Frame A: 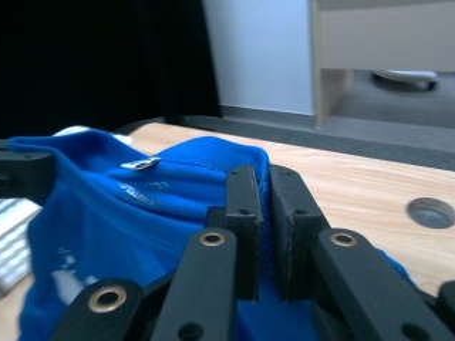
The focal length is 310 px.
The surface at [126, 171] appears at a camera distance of 0.5 ft.
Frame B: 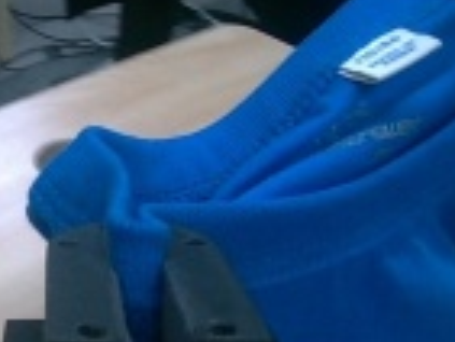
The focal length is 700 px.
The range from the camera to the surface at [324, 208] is 0.5 ft.
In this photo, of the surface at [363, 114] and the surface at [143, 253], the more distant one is the surface at [363, 114].
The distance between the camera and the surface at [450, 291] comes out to 0.5 ft.
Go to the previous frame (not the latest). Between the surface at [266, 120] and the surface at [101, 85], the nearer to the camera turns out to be the surface at [101, 85].
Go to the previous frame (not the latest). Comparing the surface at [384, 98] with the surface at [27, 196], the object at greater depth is the surface at [384, 98].
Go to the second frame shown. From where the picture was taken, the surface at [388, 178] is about 0.5 ft away.
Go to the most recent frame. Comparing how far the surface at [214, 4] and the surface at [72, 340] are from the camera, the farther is the surface at [214, 4].
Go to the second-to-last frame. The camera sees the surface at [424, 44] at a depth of 3.7 ft.
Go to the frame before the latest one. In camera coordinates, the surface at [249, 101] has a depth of 5.7 ft.
